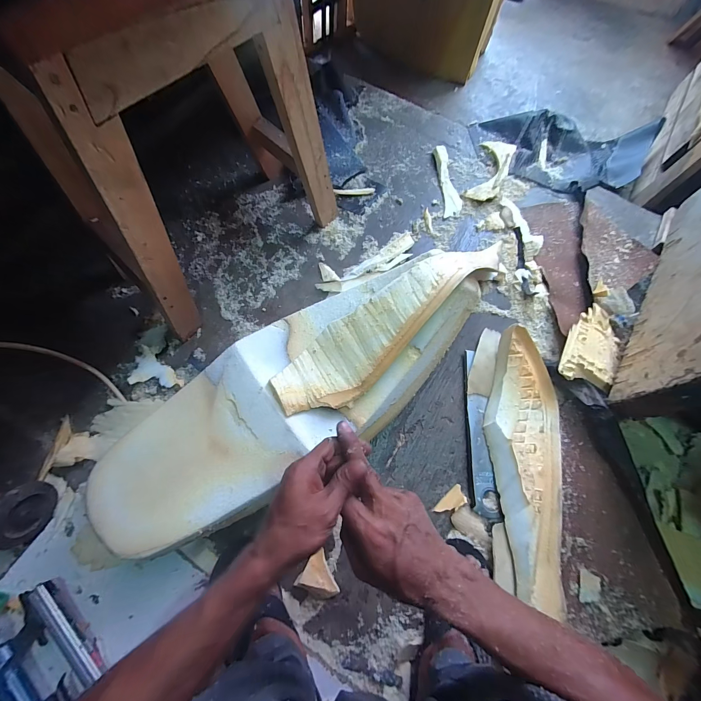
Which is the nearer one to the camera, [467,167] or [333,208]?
[333,208]

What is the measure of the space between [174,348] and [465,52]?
128.1 centimetres

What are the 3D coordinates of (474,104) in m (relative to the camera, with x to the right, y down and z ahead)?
(0.433, -0.860, 1.084)

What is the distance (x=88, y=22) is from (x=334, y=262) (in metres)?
0.497

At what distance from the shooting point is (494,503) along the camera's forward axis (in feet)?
1.803

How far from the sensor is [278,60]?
0.407m

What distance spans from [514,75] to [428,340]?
4.172 ft

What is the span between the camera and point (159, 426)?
47.2cm

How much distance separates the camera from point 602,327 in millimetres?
640

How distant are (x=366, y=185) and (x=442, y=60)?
0.682 m

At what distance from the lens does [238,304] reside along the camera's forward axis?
671 millimetres

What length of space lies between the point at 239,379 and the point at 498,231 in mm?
679

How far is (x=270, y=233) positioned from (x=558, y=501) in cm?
78.1

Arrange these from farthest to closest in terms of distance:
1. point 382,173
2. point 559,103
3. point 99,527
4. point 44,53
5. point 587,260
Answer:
point 559,103
point 382,173
point 587,260
point 99,527
point 44,53

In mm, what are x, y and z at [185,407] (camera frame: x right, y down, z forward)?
(-256, 88, 480)

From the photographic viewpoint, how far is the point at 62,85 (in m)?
0.275

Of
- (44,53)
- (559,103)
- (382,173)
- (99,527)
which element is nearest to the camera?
(44,53)

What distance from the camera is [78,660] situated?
429mm

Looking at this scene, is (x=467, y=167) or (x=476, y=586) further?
(x=467, y=167)

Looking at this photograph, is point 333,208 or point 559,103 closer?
point 333,208

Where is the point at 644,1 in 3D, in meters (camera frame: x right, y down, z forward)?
(1.206, -1.433, 1.275)

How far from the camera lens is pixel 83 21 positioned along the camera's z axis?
25.4 centimetres

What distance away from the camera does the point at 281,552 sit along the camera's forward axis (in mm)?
268
